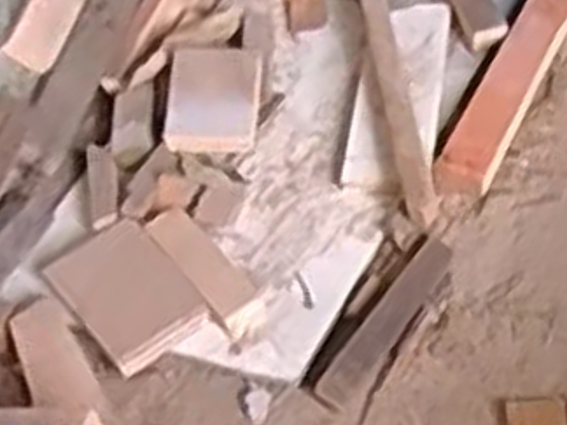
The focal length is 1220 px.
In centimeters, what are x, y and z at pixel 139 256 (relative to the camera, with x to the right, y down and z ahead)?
(-8.6, 2.7, 77.7)

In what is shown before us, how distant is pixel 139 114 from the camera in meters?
0.857

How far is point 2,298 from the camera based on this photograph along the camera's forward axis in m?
0.796

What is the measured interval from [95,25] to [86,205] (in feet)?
0.454

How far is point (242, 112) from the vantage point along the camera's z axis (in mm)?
829

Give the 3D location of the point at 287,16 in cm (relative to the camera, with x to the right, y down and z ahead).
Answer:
(0.4, -14.6, 92.4)

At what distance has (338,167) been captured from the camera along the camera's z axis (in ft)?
2.669

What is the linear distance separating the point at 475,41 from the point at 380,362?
27.0 centimetres

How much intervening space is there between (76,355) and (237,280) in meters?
0.101

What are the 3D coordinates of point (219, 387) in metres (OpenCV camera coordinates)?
(-0.035, 0.101, 0.721)

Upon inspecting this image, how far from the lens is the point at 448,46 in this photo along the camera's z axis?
0.860 metres

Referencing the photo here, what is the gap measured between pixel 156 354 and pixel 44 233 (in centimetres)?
13.3

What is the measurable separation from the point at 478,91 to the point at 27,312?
32.1 cm

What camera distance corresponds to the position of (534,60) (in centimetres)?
84.1

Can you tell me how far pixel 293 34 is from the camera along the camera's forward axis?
914mm

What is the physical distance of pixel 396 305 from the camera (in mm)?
719

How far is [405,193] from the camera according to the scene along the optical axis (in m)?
0.766
